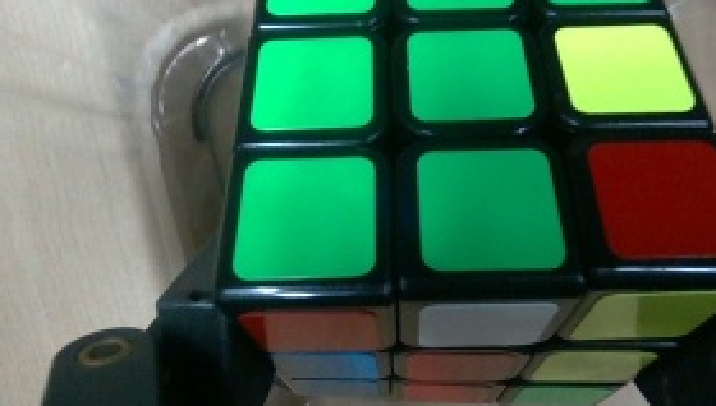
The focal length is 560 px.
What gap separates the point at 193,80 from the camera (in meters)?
0.16

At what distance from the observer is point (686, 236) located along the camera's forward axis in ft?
0.20

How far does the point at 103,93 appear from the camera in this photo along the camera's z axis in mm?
163

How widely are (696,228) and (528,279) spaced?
0.070ft

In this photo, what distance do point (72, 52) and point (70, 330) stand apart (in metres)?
0.08

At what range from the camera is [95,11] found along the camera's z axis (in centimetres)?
16.1

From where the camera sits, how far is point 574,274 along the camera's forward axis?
61 mm

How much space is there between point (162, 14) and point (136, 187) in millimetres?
50

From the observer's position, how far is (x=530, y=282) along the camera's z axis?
0.06 meters

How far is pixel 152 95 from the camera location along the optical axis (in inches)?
6.46

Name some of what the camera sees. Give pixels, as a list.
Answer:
- cube (489,116)

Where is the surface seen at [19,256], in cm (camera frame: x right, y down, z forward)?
(-9.8, 1.6, 16.5)

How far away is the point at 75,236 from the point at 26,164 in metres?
0.02

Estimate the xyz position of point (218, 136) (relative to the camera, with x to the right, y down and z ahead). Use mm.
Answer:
(-40, -19, 166)

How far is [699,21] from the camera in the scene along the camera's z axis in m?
0.17
